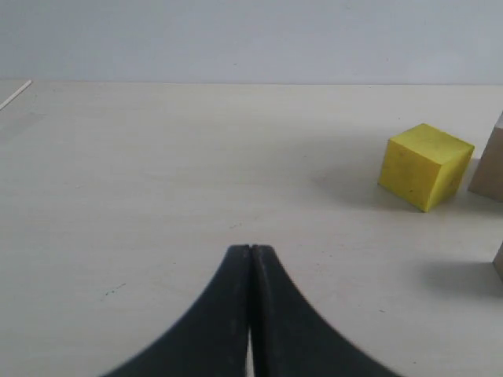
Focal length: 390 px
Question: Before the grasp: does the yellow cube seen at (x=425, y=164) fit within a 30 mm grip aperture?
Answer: Nope.

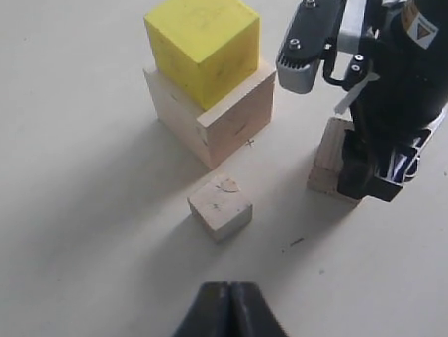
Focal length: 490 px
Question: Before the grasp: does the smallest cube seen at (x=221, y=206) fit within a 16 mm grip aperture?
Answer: Nope.

